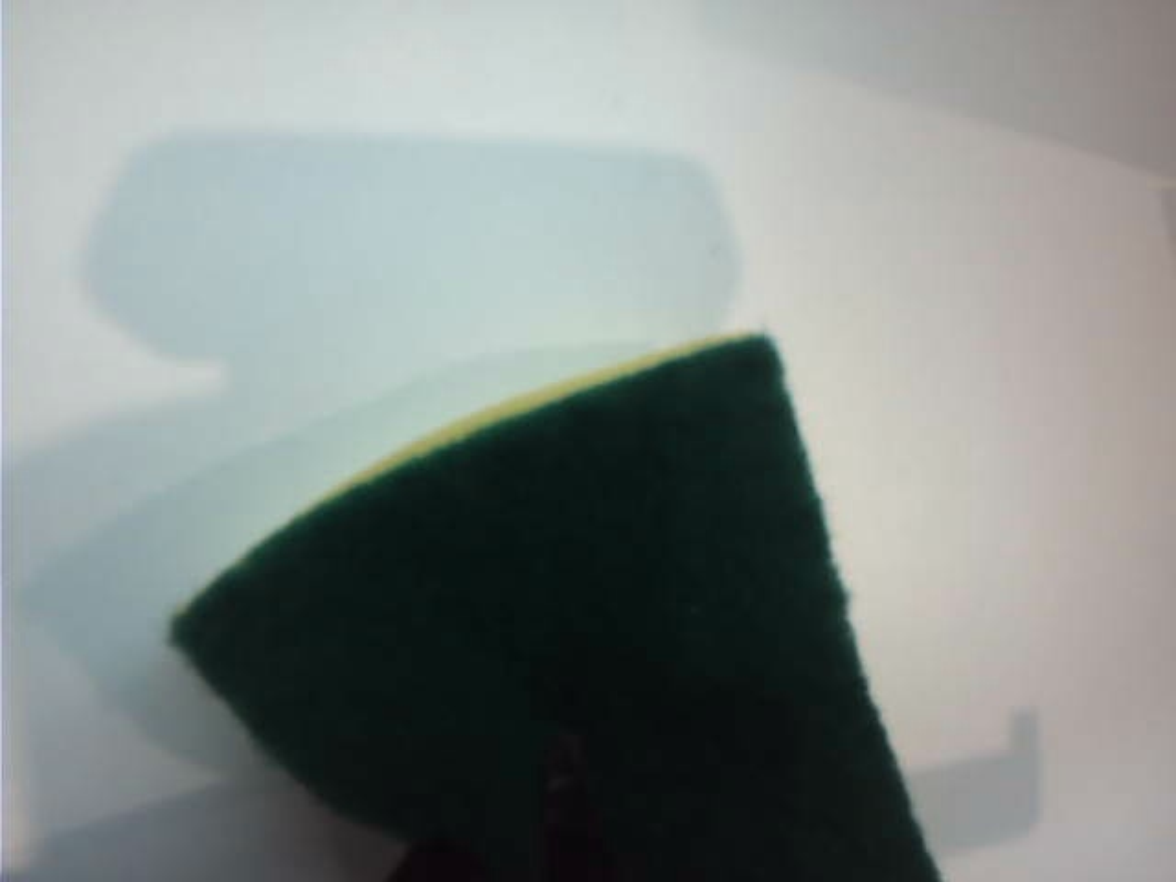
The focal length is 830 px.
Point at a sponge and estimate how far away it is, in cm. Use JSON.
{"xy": [594, 565], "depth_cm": 9.1}
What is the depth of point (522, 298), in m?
0.113
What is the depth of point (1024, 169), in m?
0.143
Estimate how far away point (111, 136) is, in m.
0.097
